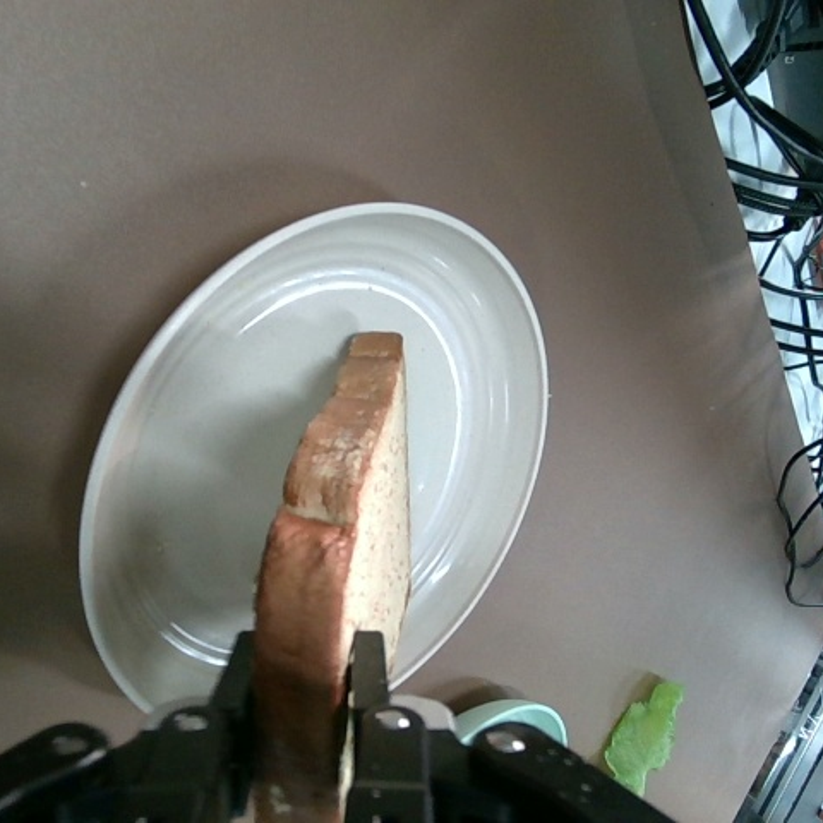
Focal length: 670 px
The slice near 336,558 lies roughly 0.06 m from the fingertips.
